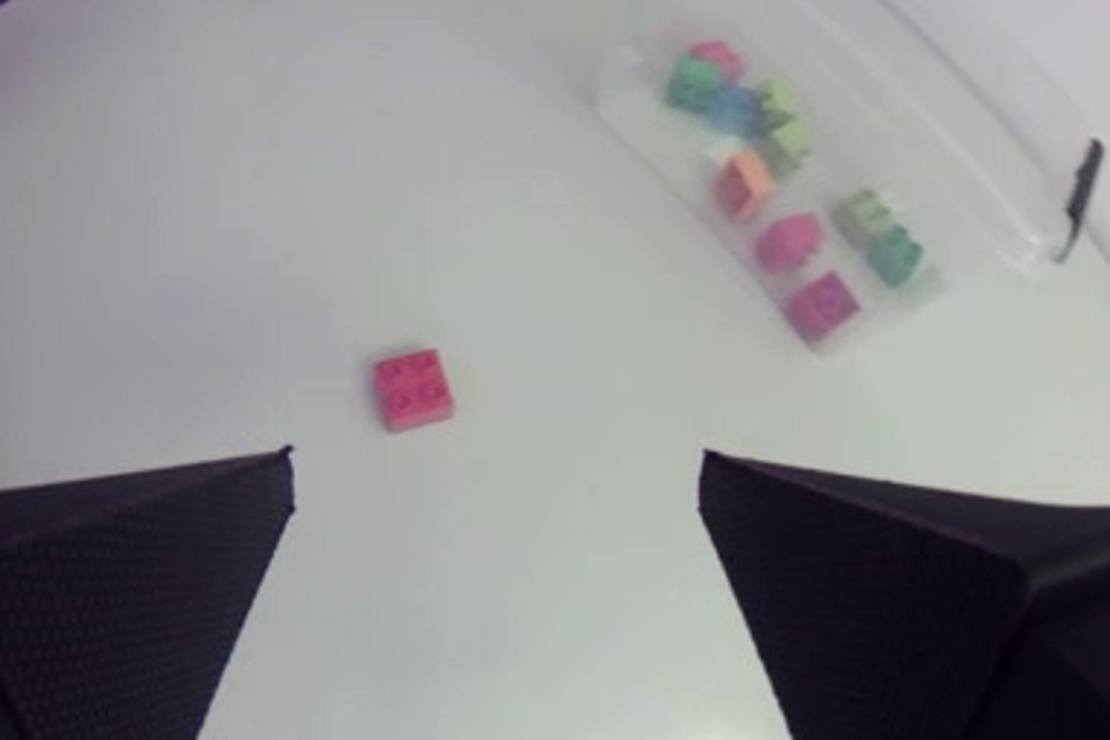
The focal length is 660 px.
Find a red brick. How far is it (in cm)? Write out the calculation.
Pixel: (415, 391)
Opposite edges: (400, 349), (419, 426)
Apparent size = √((419 − 400)² + (426 − 349)²) = 79 px
Real size ≈ 3.8 cm
Depth = focal length × real size ÷ apparent size = 660 × 3.8 ÷ 79 = 31.7 cm
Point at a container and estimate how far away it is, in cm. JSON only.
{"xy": [910, 71], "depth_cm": 35.7}
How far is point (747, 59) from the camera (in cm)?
29.5
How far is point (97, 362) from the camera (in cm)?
30.8
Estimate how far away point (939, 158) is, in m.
0.23
